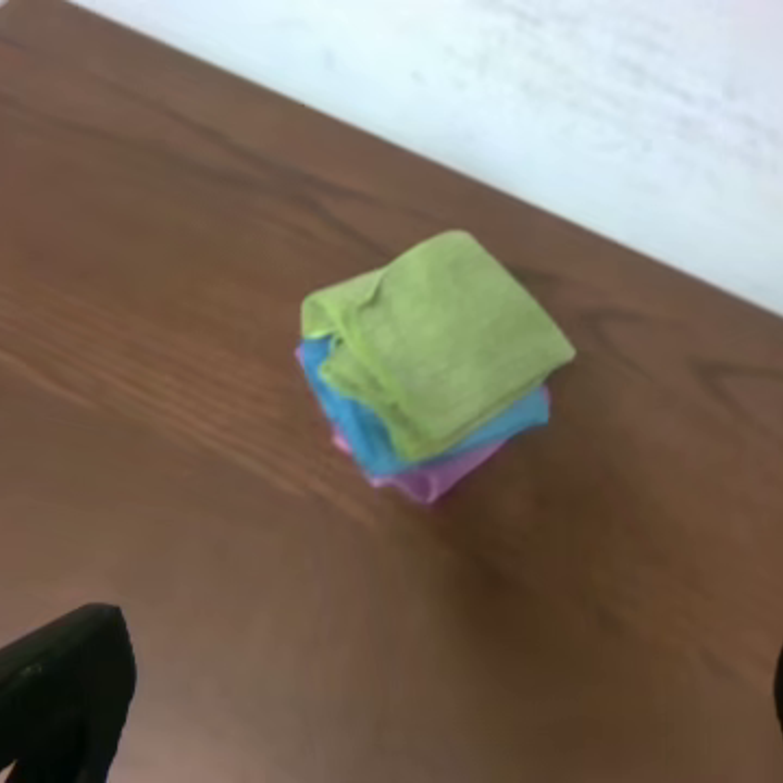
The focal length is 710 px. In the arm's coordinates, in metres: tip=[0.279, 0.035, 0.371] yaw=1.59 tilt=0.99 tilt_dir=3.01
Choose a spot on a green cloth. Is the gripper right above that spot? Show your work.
Green cloth: pixel (451, 344)
Going straight down, the gripper lands at: (293, 750)
Error right in the picture ≈ 0.071 m
Error up in the picture ≈ 0.239 m
Picture right, in the arm's axes = (cos(yaw), sin(yaw)) = (cos(1.59), sin(1.59)) = (-0.019, 1.000)
Picture up, in the arm's axes = (-sin(yaw), cos(yaw)) = (-1.000, -0.019)
Move = error right × picture right + error up × picture up = 0.071 × (-0.019, 1.000) + 0.239 × (-1.000, -0.019) = (-0.240, 0.066) m
Target = tip + move = (0.279, 0.035) + (-0.240, 0.066) = (0.039, 0.101) m
Distance to move = √((-0.240)² + 0.066²) = 0.249 m
Lined up (within 0.02 m)? 0.249 ≥ 0.02, so no
